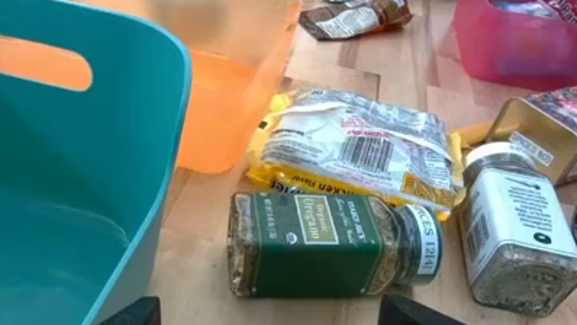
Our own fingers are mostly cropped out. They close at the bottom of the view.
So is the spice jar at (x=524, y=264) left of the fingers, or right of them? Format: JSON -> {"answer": "right"}
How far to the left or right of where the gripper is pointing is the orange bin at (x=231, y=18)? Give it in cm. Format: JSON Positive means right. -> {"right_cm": -1.1}
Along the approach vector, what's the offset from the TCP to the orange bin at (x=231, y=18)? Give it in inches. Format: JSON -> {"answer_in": 14.4}
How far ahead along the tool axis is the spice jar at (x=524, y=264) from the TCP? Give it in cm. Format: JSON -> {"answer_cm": 12.4}
